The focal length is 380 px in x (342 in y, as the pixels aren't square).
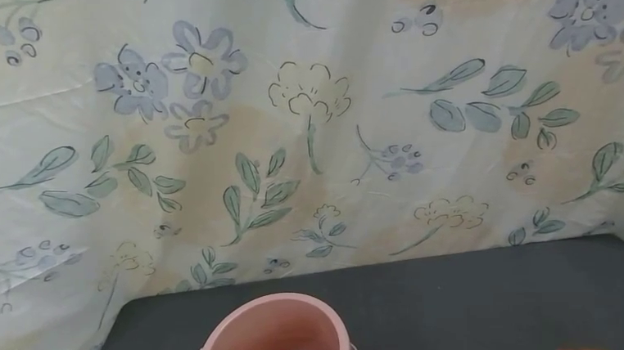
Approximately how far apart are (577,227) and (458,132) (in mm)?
364

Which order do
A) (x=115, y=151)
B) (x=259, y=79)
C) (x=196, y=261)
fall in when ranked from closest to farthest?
1. (x=259, y=79)
2. (x=115, y=151)
3. (x=196, y=261)

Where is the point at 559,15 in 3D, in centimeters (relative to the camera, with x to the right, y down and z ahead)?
(30.4, -21.8, 46.3)

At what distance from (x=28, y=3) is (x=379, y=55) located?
0.39 metres

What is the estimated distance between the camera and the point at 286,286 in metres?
0.77

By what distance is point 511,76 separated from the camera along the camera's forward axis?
511 millimetres

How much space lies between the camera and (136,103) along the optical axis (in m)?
0.54

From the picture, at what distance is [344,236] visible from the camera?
71.3 centimetres

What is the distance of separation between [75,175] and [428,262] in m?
0.62

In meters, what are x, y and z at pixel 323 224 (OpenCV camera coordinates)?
(0.022, 0.099, 0.690)

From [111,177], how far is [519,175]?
649 mm

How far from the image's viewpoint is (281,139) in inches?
21.81

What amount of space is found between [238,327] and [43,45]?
44.1 centimetres

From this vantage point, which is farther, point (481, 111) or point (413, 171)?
point (413, 171)

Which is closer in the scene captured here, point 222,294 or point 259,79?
point 259,79

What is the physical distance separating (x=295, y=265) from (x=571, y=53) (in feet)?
1.96

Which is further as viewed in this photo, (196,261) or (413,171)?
(196,261)

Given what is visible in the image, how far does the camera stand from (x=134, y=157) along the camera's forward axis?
0.59 meters

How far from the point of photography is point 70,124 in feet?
1.62

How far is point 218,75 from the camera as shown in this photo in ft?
1.58

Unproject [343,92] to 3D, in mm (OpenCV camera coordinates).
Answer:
(43, -123, 517)

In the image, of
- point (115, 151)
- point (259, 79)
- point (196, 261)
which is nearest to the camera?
point (259, 79)

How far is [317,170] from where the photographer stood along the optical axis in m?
0.60
